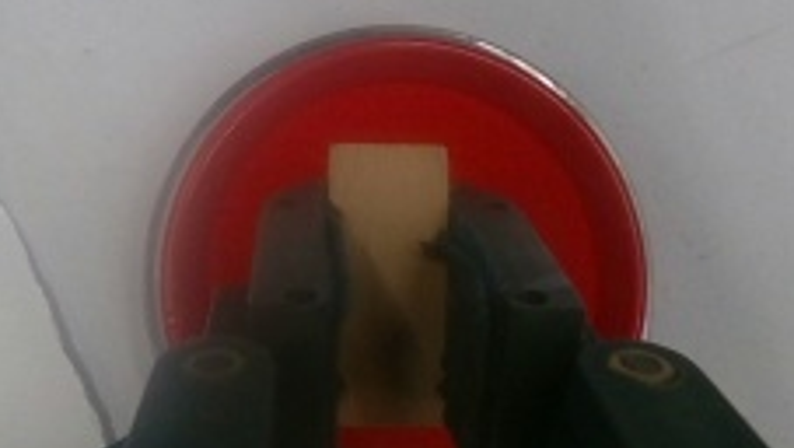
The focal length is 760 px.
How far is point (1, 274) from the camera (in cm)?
12.5
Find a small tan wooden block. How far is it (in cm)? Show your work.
Pixel: (386, 180)
Edges: (390, 145), (390, 421)
Span in the image = 421 - 145 = 276 px
True span ≈ 3.4 cm
Depth = focal length * true span / span in the image = 760 * 3.4 / 276 = 9.4 cm
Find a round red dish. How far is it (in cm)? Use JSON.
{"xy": [376, 85], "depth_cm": 12.1}
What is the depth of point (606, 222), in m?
0.121
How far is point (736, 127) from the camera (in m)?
0.139
